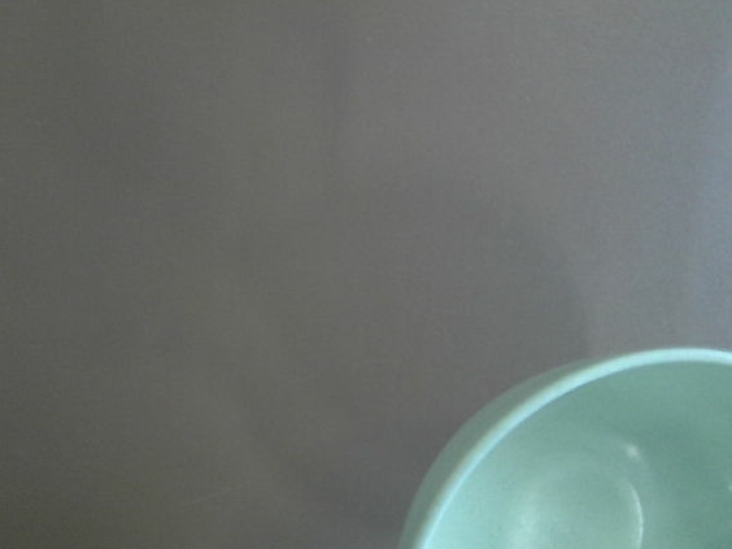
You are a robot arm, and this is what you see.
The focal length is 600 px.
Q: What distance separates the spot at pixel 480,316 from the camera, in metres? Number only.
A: 0.246
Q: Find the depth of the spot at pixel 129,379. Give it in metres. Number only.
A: 0.233
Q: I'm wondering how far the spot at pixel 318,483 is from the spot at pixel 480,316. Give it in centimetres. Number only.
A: 9.4
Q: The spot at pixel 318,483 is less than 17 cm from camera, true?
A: No.
